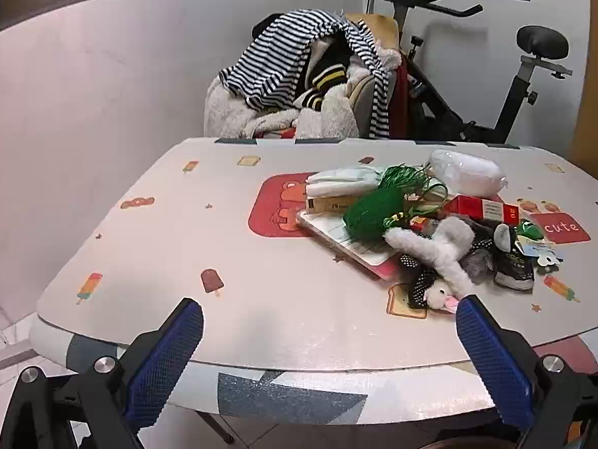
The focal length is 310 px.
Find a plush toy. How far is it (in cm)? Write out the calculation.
Position in the image: (451, 241)
Opposite edges: (427, 265), (462, 220)
Apparent size = sqrt((462 - 427)^2 + (265 - 220)^2) = 57 px
Actual size ≈ 5.4 cm
Depth = focal length * actual size / apparent size = 310 * 5.4 / 57 = 29.4 cm
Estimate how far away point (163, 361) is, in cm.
7.5
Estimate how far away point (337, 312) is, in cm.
27.6
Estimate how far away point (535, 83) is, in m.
1.033
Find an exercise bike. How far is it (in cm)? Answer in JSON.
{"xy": [432, 119], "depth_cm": 122.2}
